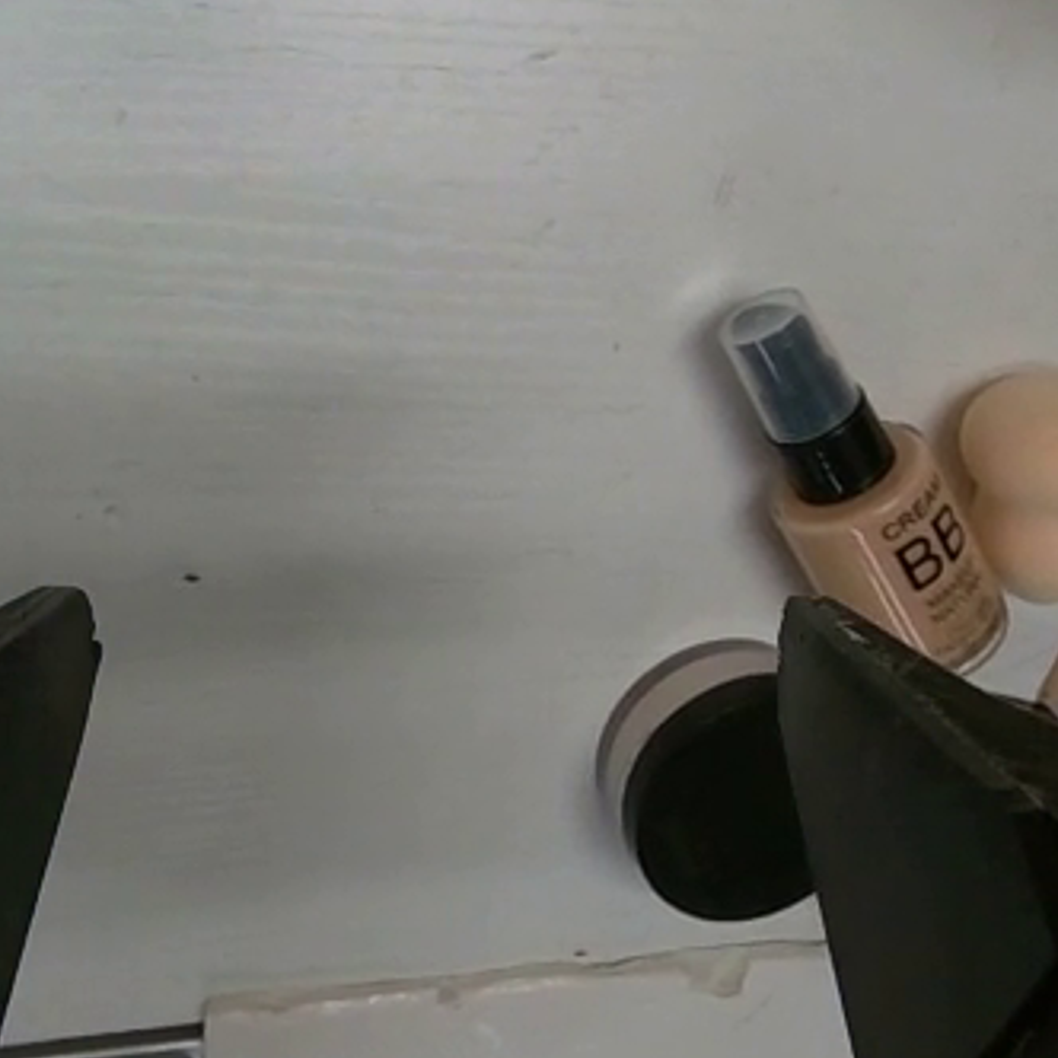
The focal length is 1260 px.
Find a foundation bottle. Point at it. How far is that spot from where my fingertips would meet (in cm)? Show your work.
Where the fingertips would meet: pixel (428, 621), depth ≈ 14.9 cm
Foundation bottle: pixel (868, 514), depth ≈ 26.0 cm
Ahead = object depth - fingertip depth = 26.0 - 14.9 = 11.1 cm
Right of the fingertips ≈ 8.8 cm
Down from the fingertips ≈ -1.0 cm
Straight-line distance = √(ahead² + right² + down²) = √(11.1² + 8.8² + (-1.0)²) = 14.2 cm
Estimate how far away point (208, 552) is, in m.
0.262
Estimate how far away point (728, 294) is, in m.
0.272
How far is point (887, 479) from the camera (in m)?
0.263
